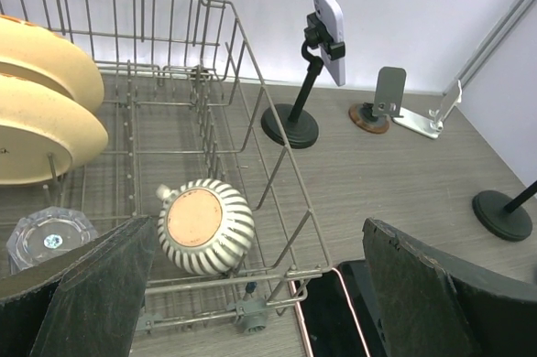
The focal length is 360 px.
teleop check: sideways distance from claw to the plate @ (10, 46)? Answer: 0.237 m left, approximately.
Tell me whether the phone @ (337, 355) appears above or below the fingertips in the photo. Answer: The phone @ (337, 355) appears below the fingertips in the photo.
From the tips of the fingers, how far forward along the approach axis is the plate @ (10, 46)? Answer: The plate @ (10, 46) is 0.235 m ahead.
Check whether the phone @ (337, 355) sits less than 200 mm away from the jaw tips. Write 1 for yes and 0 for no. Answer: 0
